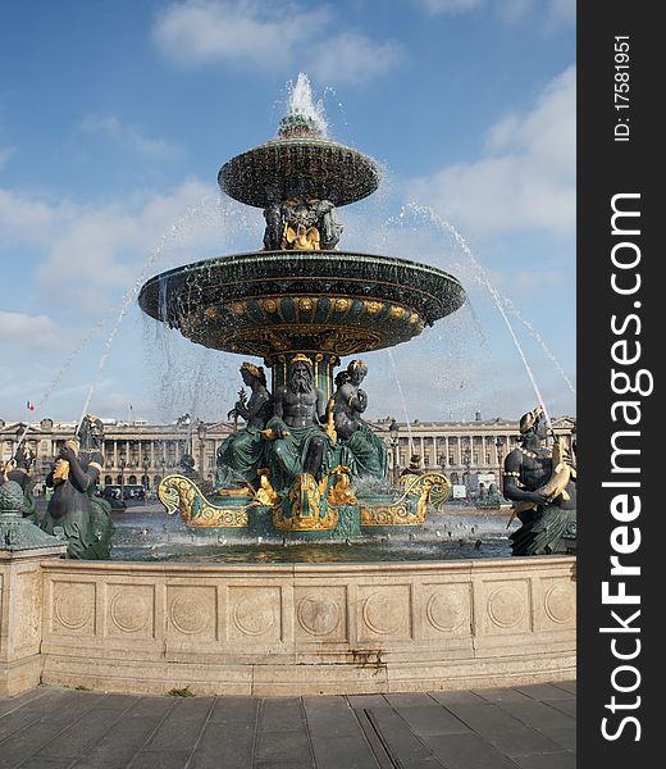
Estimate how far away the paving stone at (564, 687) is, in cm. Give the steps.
Endpoints: (554, 686), (576, 686)
Real size ≈ 17.5 cm
Apparent size = 576 − 554 = 22 px
Focal length ≈ 810 px
Depth = focal length × real size / apparent size = 810 × 17.5 / 22 = 644.3 cm
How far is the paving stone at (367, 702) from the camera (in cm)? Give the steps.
Endpoints: (348, 702), (387, 701)
Real size ≈ 29.0 cm
Apparent size = √((387 − 348)² + (702 − 701)²) = 39 px
Depth = focal length × real size / apparent size = 810 × 29.0 / 39 = 602.3 cm
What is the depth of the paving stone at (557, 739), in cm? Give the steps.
Endpoints: (541, 731), (575, 731)
Real size ≈ 21.7 cm
Apparent size = 575 − 541 = 34 px
Depth = focal length × real size / apparent size = 810 × 21.7 / 34 = 517.0 cm
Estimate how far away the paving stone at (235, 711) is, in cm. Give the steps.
Endpoints: (213, 707), (257, 712)
Real size ≈ 32.1 cm
Apparent size = √((257 − 213)² + (712 − 707)²) = 44 px
Depth = focal length × real size / apparent size = 810 × 32.1 / 44 = 590.9 cm
